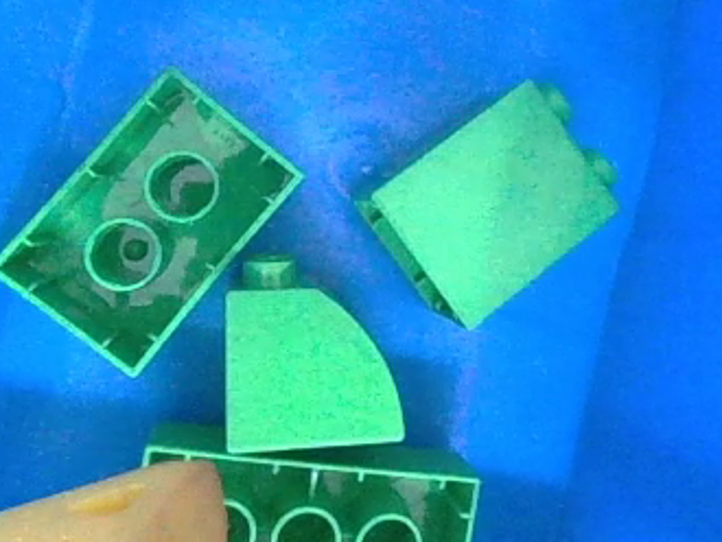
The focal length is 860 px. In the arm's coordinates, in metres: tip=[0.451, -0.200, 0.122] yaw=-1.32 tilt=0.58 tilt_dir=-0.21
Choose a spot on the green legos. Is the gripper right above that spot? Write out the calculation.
Green legos: pixel (493, 206)
Going straight down, the gripper lands at: (380, 402)
Error right in the image ≈ 0.020 m
Error up in the image ≈ 0.035 m
Image right, in the arm's axes = (cos(yaw), sin(yaw)) = (cos(-1.32), sin(-1.32)) = (0.248, -0.969)
Image up, in the arm's axes = (-sin(yaw), cos(yaw)) = (0.969, 0.248)
Move = error right * image right + error up * image up = 0.020 * (0.248, -0.969) + 0.035 * (0.969, 0.248) = (0.039, -0.011) m
Goal = tip + move = (0.451, -0.200) + (0.039, -0.011) = (0.490, -0.211) m
Distance to move = sqrt(0.039^2 + (-0.011)^2) = 0.041 m
Lined up (within 0.02 m)? 0.041 >= 0.02, so no
